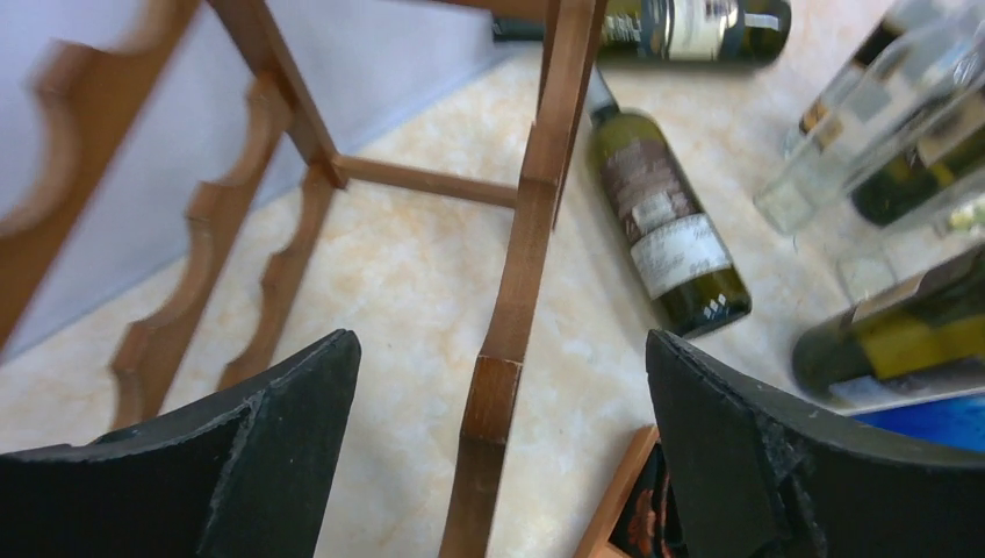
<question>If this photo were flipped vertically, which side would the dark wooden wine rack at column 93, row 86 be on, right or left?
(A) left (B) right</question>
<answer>A</answer>
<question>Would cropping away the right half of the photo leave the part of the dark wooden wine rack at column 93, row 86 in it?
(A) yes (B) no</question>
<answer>A</answer>
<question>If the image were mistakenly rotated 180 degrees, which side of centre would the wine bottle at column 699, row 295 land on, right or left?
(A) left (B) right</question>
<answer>A</answer>
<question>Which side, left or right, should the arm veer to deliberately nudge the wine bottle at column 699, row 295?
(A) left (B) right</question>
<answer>B</answer>
